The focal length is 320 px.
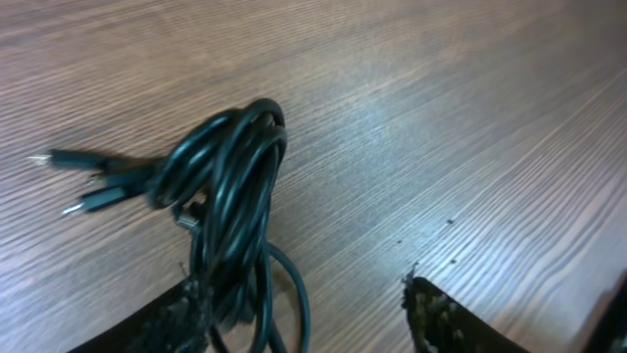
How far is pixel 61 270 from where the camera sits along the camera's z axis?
0.151 metres

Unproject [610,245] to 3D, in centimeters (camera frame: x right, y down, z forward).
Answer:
(37.2, 8.5, 39.4)

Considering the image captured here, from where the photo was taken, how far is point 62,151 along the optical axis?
0.154 meters

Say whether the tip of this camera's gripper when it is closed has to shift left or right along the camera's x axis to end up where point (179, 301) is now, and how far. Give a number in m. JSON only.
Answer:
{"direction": "left", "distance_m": 0.030}

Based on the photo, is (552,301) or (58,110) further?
(552,301)

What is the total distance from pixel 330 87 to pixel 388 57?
6.3 centimetres

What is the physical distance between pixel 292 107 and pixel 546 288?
0.322 metres

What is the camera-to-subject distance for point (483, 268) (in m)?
0.285

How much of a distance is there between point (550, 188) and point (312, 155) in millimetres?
289

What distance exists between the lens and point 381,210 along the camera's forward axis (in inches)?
9.38

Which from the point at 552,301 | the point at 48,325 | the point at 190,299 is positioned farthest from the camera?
the point at 552,301

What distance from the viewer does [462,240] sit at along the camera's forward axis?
0.275m

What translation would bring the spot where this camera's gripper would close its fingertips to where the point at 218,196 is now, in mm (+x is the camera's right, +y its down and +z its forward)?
(-35, -27, 24)

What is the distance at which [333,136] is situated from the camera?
224 mm

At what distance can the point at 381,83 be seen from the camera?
0.812ft

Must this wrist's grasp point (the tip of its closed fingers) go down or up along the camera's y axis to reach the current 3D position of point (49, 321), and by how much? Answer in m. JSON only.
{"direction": "down", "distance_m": 0.034}

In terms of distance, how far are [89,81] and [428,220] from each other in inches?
9.66

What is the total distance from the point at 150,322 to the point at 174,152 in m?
0.106

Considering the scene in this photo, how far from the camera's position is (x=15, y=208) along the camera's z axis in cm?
14.5

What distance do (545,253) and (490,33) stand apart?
233 mm

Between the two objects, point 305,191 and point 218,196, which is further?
point 305,191

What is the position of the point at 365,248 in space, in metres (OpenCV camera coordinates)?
(0.037, 0.051, 0.229)

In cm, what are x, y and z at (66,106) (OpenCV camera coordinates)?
(-12.4, -3.5, 15.7)

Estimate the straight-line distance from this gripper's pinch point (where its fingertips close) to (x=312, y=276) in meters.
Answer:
0.118

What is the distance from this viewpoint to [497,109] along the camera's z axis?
31.1 centimetres

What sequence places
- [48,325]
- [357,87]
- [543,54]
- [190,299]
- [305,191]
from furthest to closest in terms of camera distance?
[543,54] > [357,87] > [305,191] > [48,325] > [190,299]

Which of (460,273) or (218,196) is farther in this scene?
(460,273)
